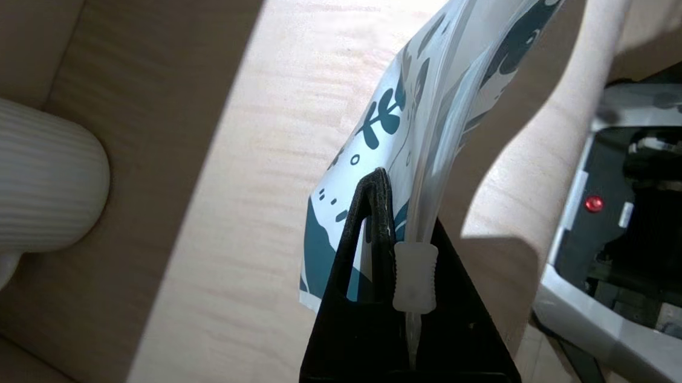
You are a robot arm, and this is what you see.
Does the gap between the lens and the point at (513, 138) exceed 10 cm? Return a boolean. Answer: True
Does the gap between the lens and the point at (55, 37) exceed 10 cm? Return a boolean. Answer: True
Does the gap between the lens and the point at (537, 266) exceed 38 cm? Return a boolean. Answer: False
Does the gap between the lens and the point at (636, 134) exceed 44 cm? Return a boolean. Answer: True
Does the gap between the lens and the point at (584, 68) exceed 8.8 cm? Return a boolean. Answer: True
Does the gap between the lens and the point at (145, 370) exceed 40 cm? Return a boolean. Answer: False
